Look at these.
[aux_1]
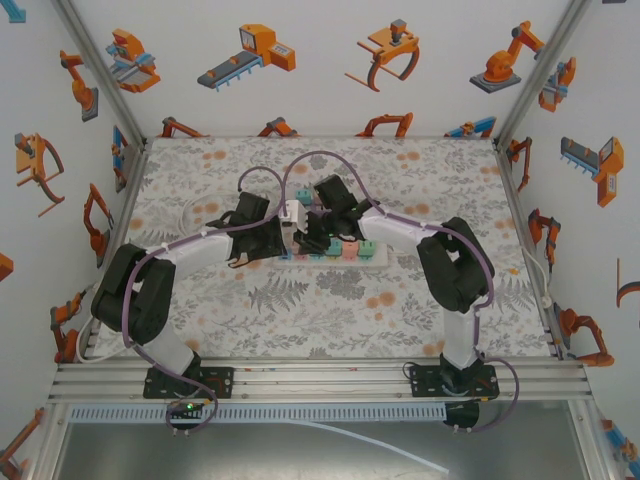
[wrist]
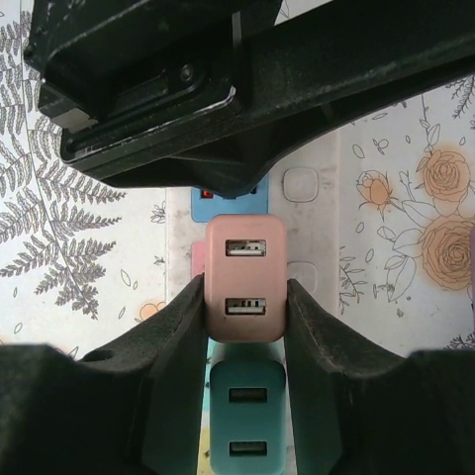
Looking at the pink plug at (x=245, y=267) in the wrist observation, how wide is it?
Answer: About 2.5 cm
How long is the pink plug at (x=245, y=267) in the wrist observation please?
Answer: About 3.9 cm
